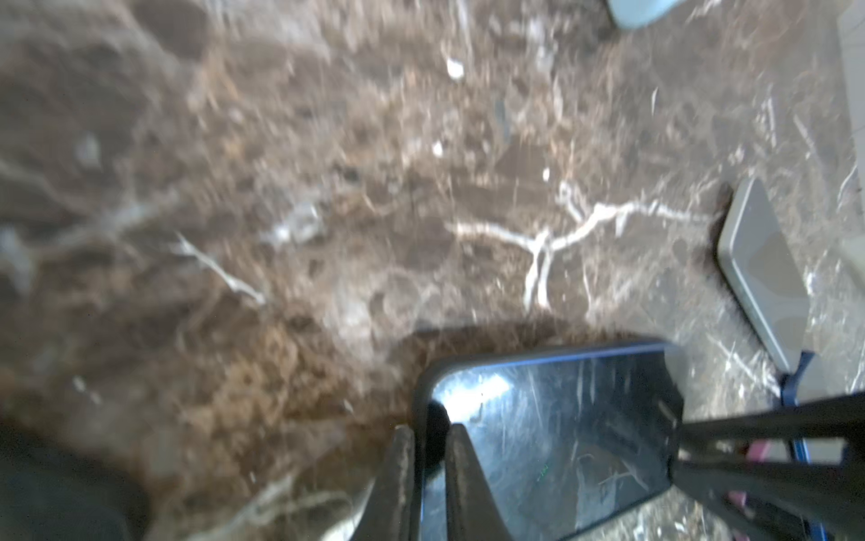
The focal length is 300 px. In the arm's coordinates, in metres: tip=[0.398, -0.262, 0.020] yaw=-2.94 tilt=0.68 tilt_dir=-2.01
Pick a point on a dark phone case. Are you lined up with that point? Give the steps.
Dark phone case: pixel (423, 388)
Spot straight below the gripper: (425, 445)
Error right in the image: about -0.001 m
Error up in the image: about 0.016 m
Image right, in the arm's axes = (cos(yaw), sin(yaw)) = (cos(-2.94), sin(-2.94)) = (-0.980, -0.200)
Image up, in the arm's axes = (-sin(yaw), cos(yaw)) = (0.200, -0.980)
Move = error right * image right + error up * image up = -0.001 * (-0.980, -0.200) + 0.016 * (0.200, -0.980) = (0.004, -0.015) m
New position = tip + move = (0.398, -0.262) + (0.004, -0.015) = (0.402, -0.277) m
Distance to move = sqrt(0.004^2 + (-0.015)^2) = 0.016 m
Lined up (within 0.02 m)? 0.016 < 0.02, so yes
